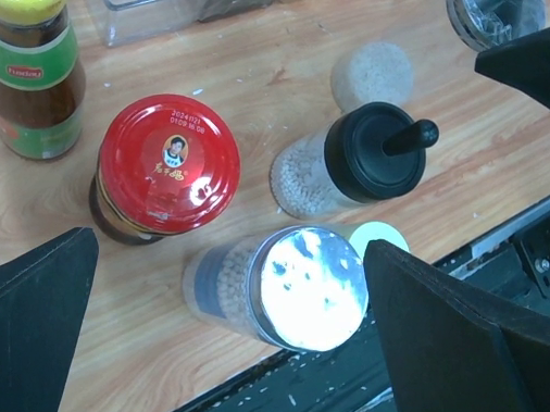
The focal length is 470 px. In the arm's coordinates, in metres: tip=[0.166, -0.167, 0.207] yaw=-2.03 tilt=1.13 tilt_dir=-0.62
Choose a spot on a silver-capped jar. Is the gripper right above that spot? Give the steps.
Silver-capped jar: pixel (274, 286)
Where the gripper would land: (139, 272)
Offset right in the image: about 0.040 m
Offset up in the image: about -0.011 m
Image right, in the arm's axes = (cos(yaw), sin(yaw)) = (cos(-2.03), sin(-2.03)) = (-0.443, -0.896)
Image up, in the arm's axes = (-sin(yaw), cos(yaw)) = (0.896, -0.443)
Move = offset right * image right + offset up * image up = 0.040 * (-0.443, -0.896) + (-0.011) * (0.896, -0.443) = (-0.028, -0.031) m
Goal = tip + move = (0.166, -0.167) + (-0.028, -0.031) = (0.138, -0.198) m
Distance to move = sqrt((-0.028)^2 + (-0.031)^2) = 0.042 m
Lined up (within 0.02 m)? 0.042 >= 0.02, so no
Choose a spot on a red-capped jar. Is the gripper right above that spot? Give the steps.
Red-capped jar: pixel (169, 163)
Where the gripper would land: (139, 272)
Offset right in the image: about -0.008 m (measured parallel to the ground, though from here the point appears right of the landing spot)
Offset up in the image: about 0.043 m
Image right, in the arm's axes = (cos(yaw), sin(yaw)) = (cos(-2.03), sin(-2.03)) = (-0.443, -0.896)
Image up, in the arm's axes = (-sin(yaw), cos(yaw)) = (0.896, -0.443)
Move = offset right * image right + offset up * image up = -0.008 * (-0.443, -0.896) + 0.043 * (0.896, -0.443) = (0.042, -0.012) m
Goal = tip + move = (0.166, -0.167) + (0.042, -0.012) = (0.208, -0.179) m
Distance to move = sqrt(0.042^2 + (-0.012)^2) = 0.044 m
Lined up (within 0.02 m)? 0.044 >= 0.02, so no
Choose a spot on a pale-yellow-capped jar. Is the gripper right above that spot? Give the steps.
Pale-yellow-capped jar: pixel (30, 71)
Where the gripper would land: (139, 272)
Offset right in the image: about -0.069 m
Offset up in the image: about 0.075 m
Image right, in the arm's axes = (cos(yaw), sin(yaw)) = (cos(-2.03), sin(-2.03)) = (-0.443, -0.896)
Image up, in the arm's axes = (-sin(yaw), cos(yaw)) = (0.896, -0.443)
Move = offset right * image right + offset up * image up = -0.069 * (-0.443, -0.896) + 0.075 * (0.896, -0.443) = (0.098, 0.029) m
Goal = tip + move = (0.166, -0.167) + (0.098, 0.029) = (0.264, -0.138) m
Distance to move = sqrt(0.098^2 + 0.029^2) = 0.102 m
Lined up (within 0.02 m)? 0.102 >= 0.02, so no
